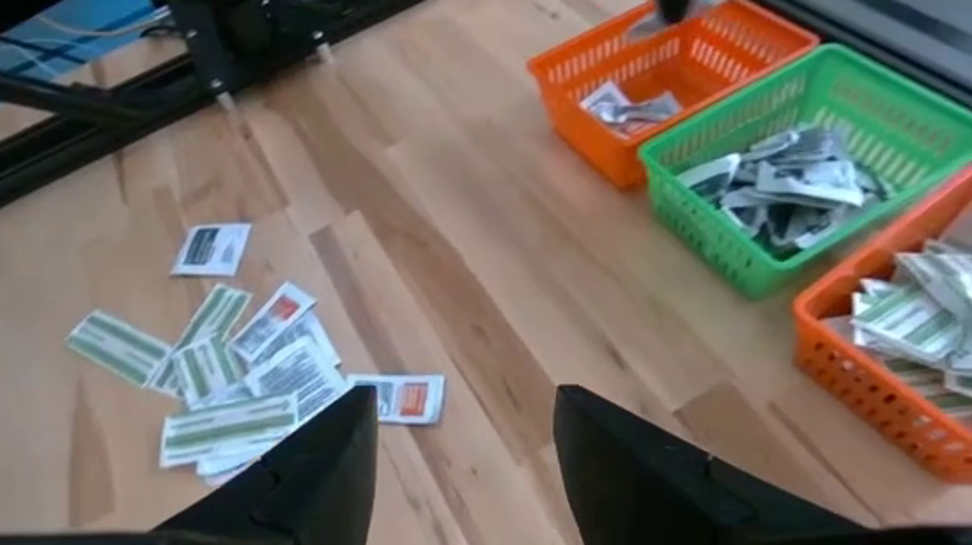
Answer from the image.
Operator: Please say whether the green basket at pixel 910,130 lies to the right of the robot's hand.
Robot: Yes
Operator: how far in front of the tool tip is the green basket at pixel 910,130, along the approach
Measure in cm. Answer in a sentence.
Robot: Looking down the gripper's axis, the fingertips are behind the green basket at pixel 910,130 by 25.5 cm.
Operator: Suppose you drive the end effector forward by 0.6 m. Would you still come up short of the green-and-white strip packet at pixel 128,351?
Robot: No
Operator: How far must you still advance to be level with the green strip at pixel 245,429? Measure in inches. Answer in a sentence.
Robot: The forward distance from the fingertips along the gripper's pointing direction to the green strip at pixel 245,429 is 8.3 in.
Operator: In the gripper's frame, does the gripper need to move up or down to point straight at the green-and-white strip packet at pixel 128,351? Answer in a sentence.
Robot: To aim directly at the green-and-white strip packet at pixel 128,351, the end effector must shift, in its own frame, down.
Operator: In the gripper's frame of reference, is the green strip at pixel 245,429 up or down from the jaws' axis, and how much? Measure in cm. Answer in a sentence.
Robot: The gripper's vertical error to the green strip at pixel 245,429, expressed in its own frame, is 13.9 cm down.
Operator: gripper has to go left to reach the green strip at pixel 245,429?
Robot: Yes
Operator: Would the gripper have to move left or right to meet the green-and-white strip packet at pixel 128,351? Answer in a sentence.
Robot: In this image, the green-and-white strip packet at pixel 128,351 sits on the gripper's left.
